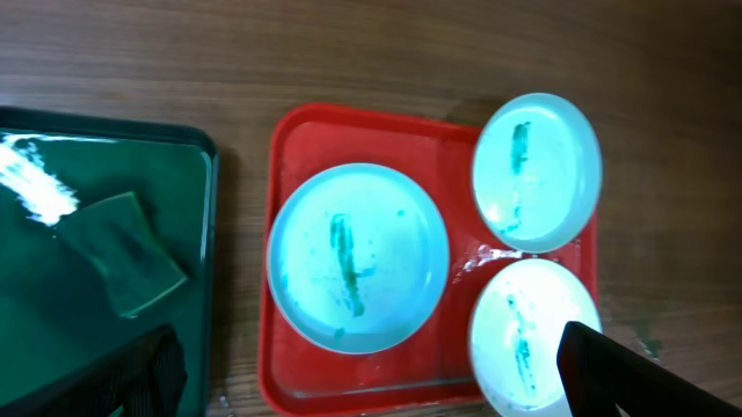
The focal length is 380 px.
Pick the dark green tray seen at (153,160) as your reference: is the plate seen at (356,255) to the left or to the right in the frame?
Right.
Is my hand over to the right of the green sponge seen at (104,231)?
Yep.
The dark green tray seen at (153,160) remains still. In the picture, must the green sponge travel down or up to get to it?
Up.
